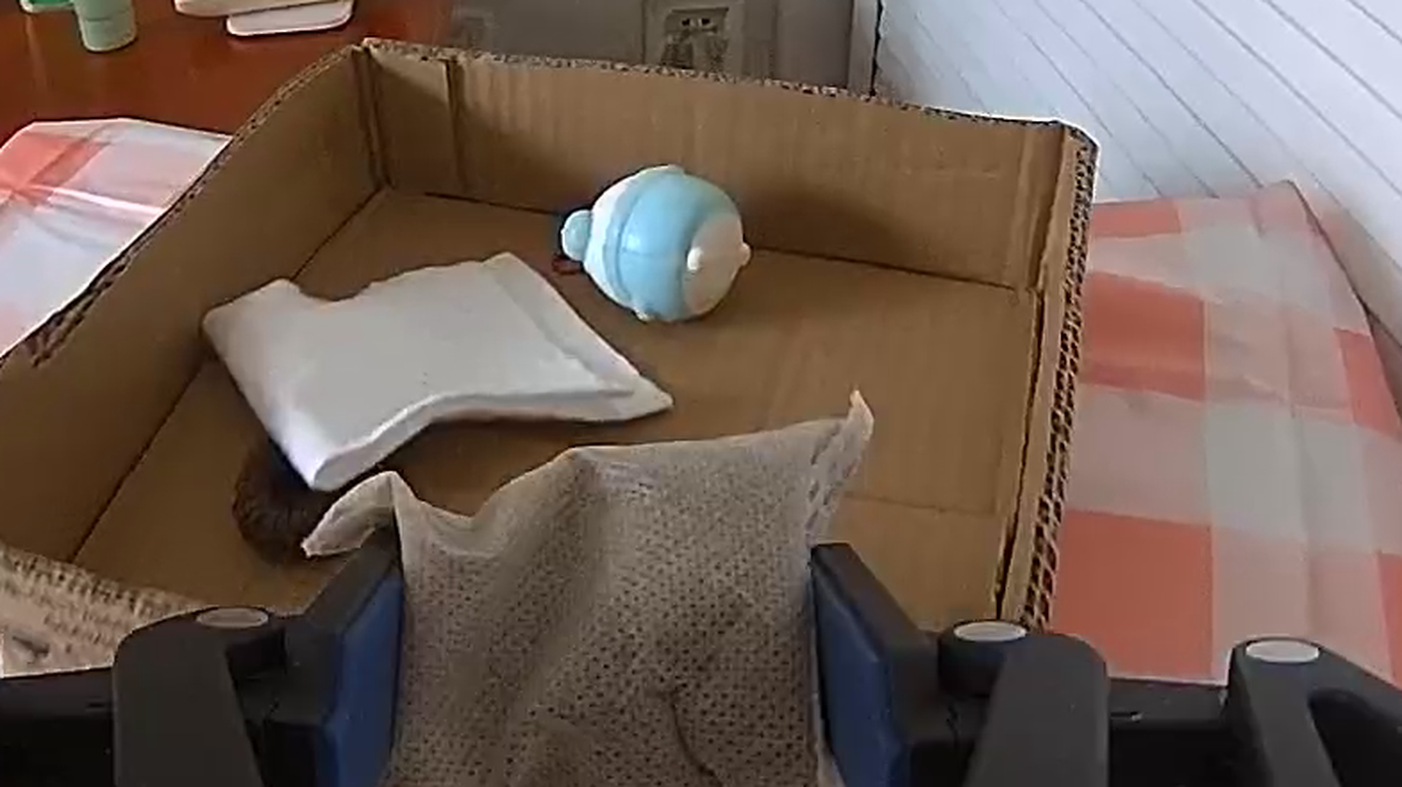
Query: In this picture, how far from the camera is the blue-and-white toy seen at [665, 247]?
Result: 38.3 cm.
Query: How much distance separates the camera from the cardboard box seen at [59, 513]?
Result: The camera is 32.6 cm from the cardboard box seen at [59, 513].
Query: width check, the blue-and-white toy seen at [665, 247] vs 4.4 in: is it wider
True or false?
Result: False
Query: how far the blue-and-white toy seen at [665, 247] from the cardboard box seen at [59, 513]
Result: I get 18.5 cm.
